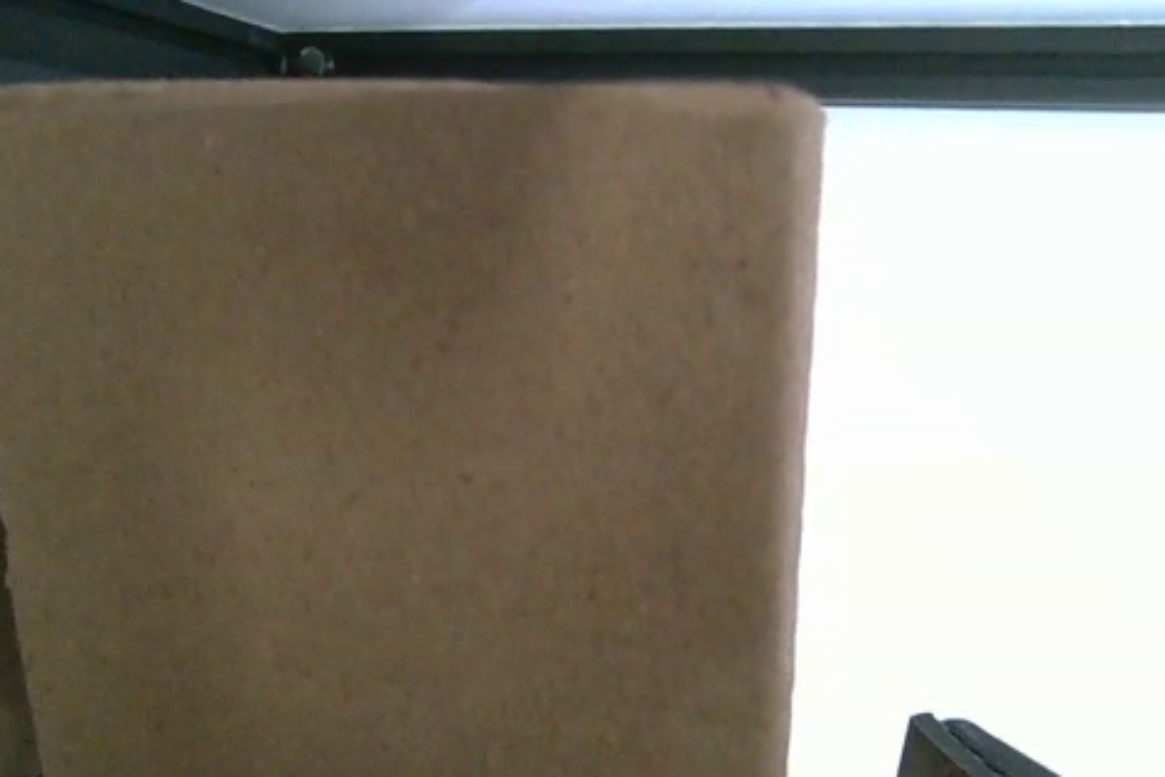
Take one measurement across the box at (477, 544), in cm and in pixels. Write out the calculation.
Physical size ≈ 5.4 cm
Edges: (10, 542), (794, 547)
Apparent size = √((794 - 10)² + (547 - 542)²) = 784 px
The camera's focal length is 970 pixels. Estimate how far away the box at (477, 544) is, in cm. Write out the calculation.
Distance from the camera = focal length · physical size / apparent size = 970 · 5.4 / 784 = 6.7 cm
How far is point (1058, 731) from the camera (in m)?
0.461
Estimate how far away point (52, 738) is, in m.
0.070
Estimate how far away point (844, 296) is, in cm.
45.3
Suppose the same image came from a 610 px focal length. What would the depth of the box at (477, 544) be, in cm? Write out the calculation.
Distance from the camera = focal length · physical size / apparent size = 610 · 5.4 / 784 = 4.2 cm
